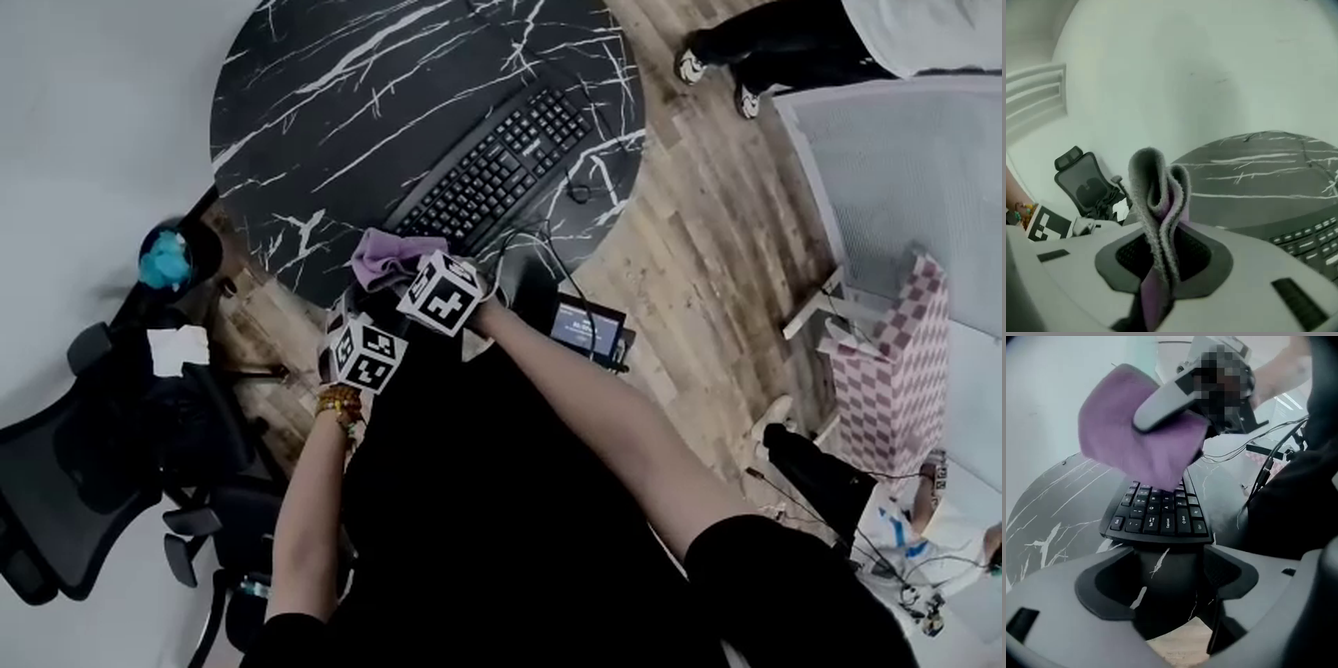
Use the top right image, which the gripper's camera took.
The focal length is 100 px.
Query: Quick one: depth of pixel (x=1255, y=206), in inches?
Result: 7.0 inches
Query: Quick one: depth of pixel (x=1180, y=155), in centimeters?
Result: 70.1 centimeters
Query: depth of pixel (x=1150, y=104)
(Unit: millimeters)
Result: 585 millimeters
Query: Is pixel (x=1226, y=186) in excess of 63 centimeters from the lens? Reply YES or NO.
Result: NO
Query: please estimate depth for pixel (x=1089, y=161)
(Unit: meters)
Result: 0.933 meters
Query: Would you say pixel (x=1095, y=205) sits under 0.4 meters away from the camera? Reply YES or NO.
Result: NO
